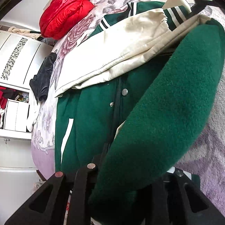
Are the camera and the black garment seen at column 44, row 76 separated by more than 0.3 metres? Yes.
Are the camera and the green varsity jacket seen at column 99, row 112 separated by more than 0.1 metres? Yes.
Are the camera and the spot at column 89, row 169 separated by more than 0.036 metres? Yes.
Are the camera and the spot at column 143, row 81 separated by more than 0.3 metres? No.
Are the camera and the spot at column 59, row 123 separated by more than 0.1 metres? Yes.
Are the camera and the spot at column 134, row 178 separated by more than 0.031 metres? Yes.
Is the spot at column 36, row 58 more distant from the camera than 0.6 metres? Yes.
The spot at column 103, row 81 or the spot at column 53, row 56: which one is nearer the camera? Use a full sentence. Of the spot at column 103, row 81 and the spot at column 53, row 56, the one in front from the camera's view is the spot at column 103, row 81.
